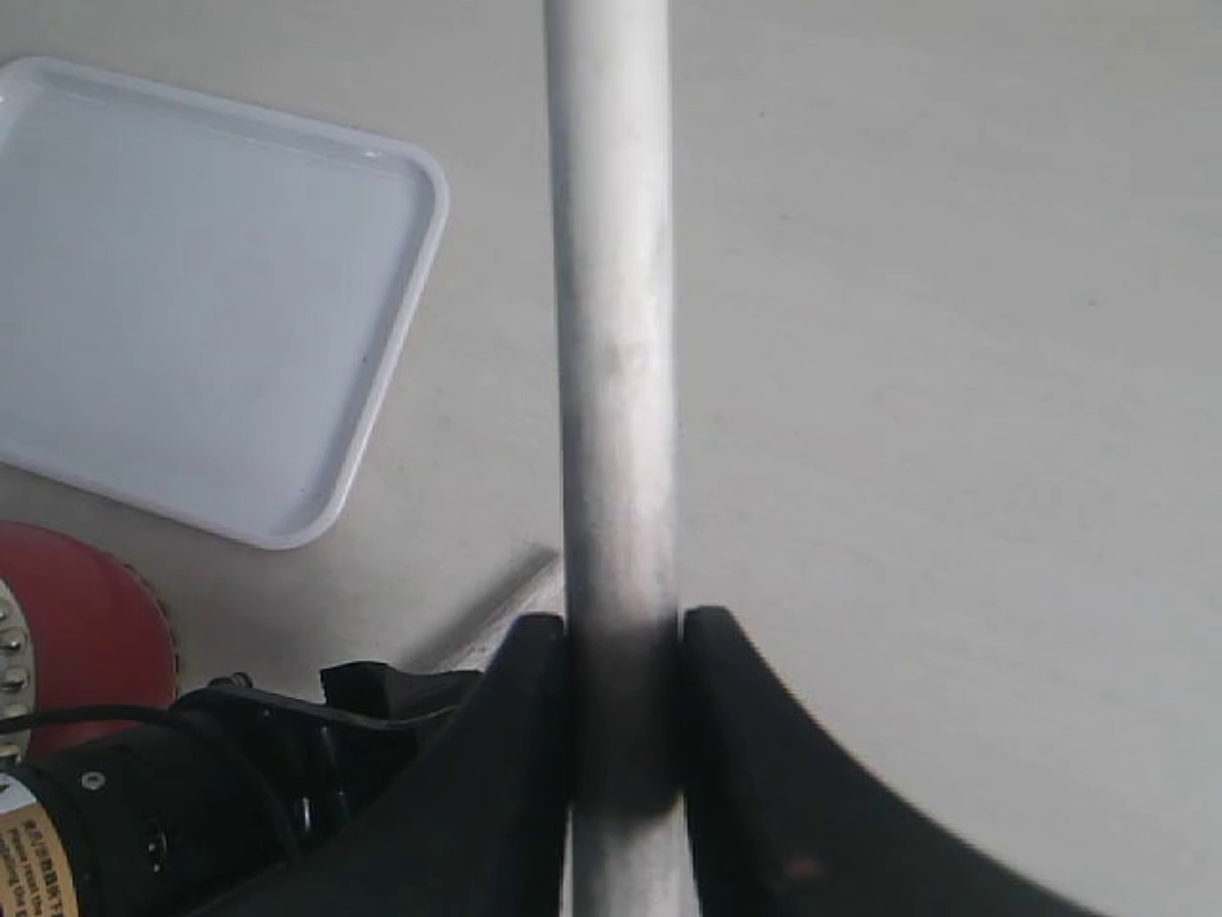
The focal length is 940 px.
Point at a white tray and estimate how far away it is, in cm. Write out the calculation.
Pixel: (214, 258)
Edge pixels: (137, 505), (232, 102)
Apparent size = √((232 - 137)² + (505 - 102)²) = 414 px
Actual size ≈ 20.2 cm
Depth = focal length · actual size / apparent size = 940 · 20.2 / 414 = 45.9 cm
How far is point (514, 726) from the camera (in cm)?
8.8
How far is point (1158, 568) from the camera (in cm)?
36.9
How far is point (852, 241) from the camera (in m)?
0.41
